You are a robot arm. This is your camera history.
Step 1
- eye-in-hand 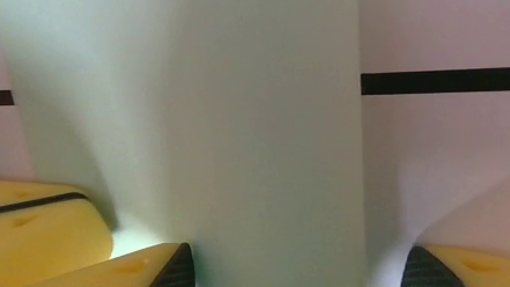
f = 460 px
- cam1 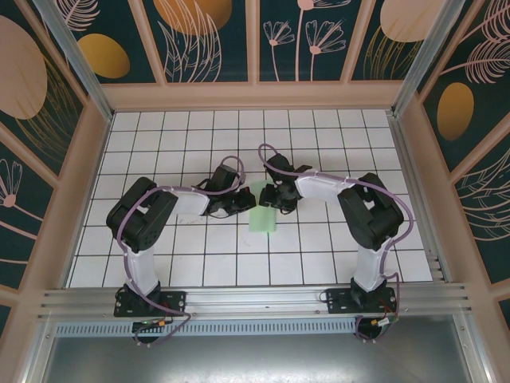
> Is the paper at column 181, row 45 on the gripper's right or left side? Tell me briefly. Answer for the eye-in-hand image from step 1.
For the paper at column 181, row 45, it's left.
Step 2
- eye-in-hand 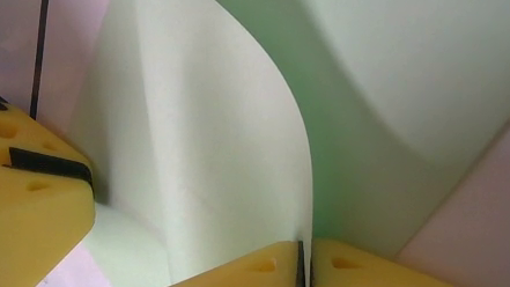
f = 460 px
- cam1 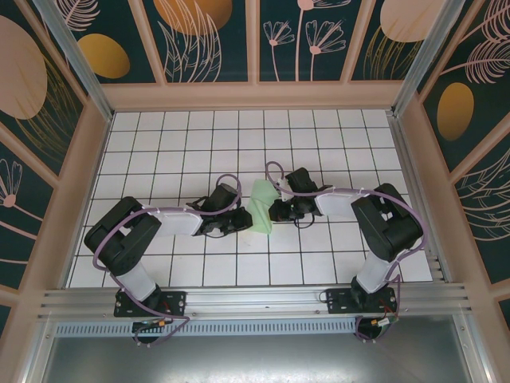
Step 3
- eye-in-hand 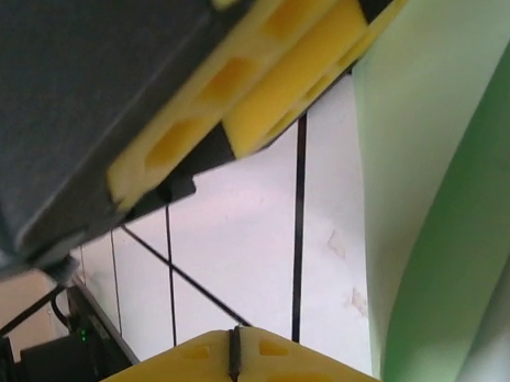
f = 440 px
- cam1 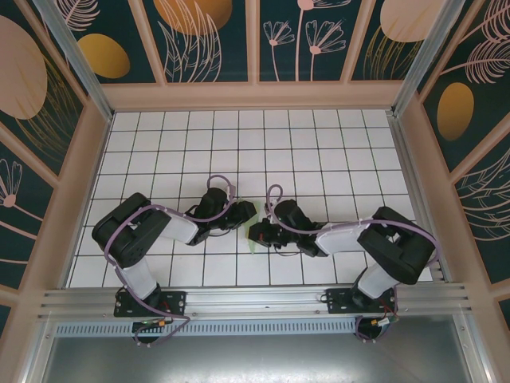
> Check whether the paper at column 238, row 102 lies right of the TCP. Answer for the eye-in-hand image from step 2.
No.
